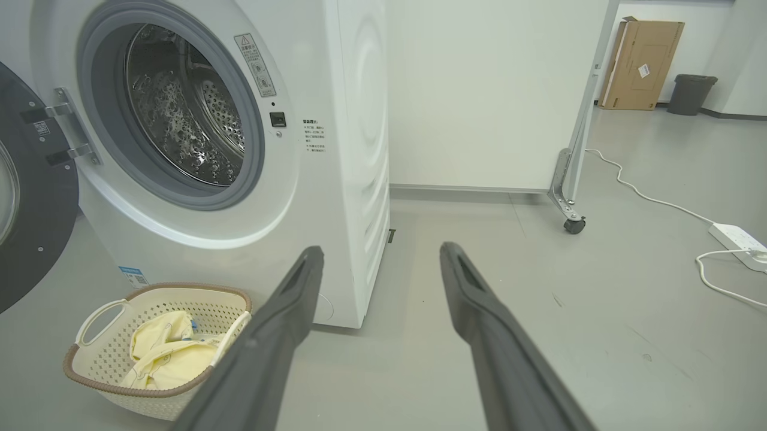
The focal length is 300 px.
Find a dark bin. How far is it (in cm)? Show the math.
Location: (689, 92)
Edge pixels: (673, 89), (705, 98)
Size in the image = √((705 − 673)² + (98 − 89)²) = 33 px
True size ≈ 25.8 cm
Distance from the camera = focal length × true size ÷ size in the image = 300 × 25.8 ÷ 33 = 234.5 cm
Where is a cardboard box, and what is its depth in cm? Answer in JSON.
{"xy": [641, 62], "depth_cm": 234.9}
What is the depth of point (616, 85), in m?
2.450
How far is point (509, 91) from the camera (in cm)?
94.3
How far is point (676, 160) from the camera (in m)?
1.497
